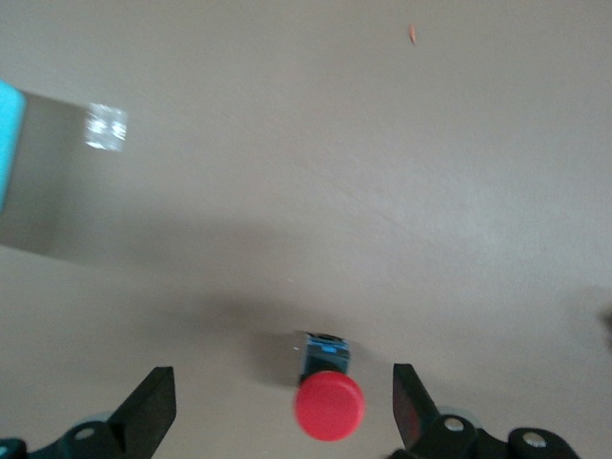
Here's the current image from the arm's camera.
1. Is the red button near <330, 403> more distant from the camera than 0.28m?
[A] Yes
[B] No
B
2. Is the point at <276, 379> more distant from the camera than 0.51m?
[A] Yes
[B] No
B
3. Is the point at <464, 235> more distant from the camera than 0.52m?
[A] Yes
[B] No
B
4. Is the point at <273, 419> more distant from the camera than 0.1m?
[A] No
[B] Yes
B
5. Is the point at <511, 405> more distant from the camera than 0.16m?
[A] Yes
[B] No
A
6. Is the point at <143, 77> more distant from the camera than 0.1m?
[A] Yes
[B] No
A
7. Tell me how far into the scene the point at <351, 155> sits, measured from the camera.
[A] 0.465m
[B] 0.271m
B
